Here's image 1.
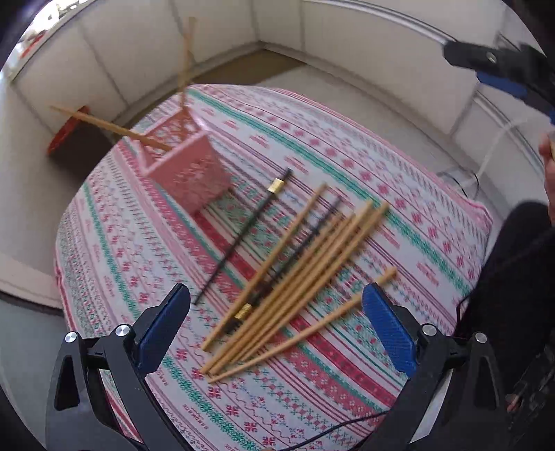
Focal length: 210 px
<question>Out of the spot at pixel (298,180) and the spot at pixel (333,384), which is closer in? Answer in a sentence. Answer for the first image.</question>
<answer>Depth-wise, of the spot at pixel (298,180) and the spot at pixel (333,384), the nearer is the spot at pixel (333,384).</answer>
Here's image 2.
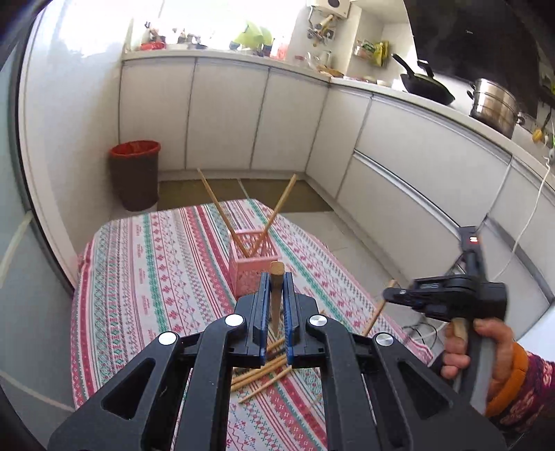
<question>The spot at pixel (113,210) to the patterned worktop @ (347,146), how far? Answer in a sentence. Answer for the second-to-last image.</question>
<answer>Measured in 3D, the distance from the spot at pixel (113,210) to the patterned worktop @ (347,146) is 401 mm.</answer>
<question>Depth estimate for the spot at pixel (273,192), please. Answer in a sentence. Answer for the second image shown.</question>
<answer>Along the camera's viewing axis, the spot at pixel (273,192) is 1307 mm out.</answer>
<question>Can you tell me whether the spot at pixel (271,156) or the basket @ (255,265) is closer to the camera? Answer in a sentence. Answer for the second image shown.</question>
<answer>The spot at pixel (271,156) and the basket @ (255,265) differ in depth, and the closer of them is the basket @ (255,265).</answer>
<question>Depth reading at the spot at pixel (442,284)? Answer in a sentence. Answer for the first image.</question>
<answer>The spot at pixel (442,284) sits 203 mm from the camera.</answer>
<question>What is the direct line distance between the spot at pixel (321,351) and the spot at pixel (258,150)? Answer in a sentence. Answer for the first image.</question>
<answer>The distance from the spot at pixel (321,351) to the spot at pixel (258,150) is 276 mm.</answer>
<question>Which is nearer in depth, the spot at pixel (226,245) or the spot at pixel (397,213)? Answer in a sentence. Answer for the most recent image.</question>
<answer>Between the spot at pixel (226,245) and the spot at pixel (397,213), the one that comes first in depth is the spot at pixel (226,245).</answer>
